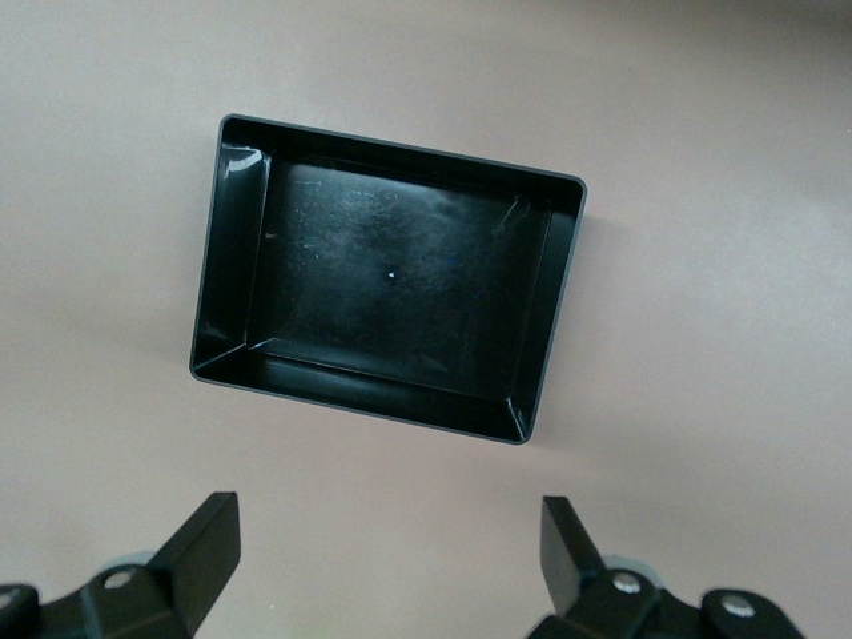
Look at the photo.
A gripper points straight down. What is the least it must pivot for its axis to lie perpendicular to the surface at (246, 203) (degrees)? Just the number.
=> 86
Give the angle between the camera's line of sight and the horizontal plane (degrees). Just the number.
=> 82
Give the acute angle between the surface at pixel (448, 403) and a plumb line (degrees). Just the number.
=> 3
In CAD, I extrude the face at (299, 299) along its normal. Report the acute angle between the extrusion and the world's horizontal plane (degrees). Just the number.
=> 90
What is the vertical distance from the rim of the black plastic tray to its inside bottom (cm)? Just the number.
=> 9.5
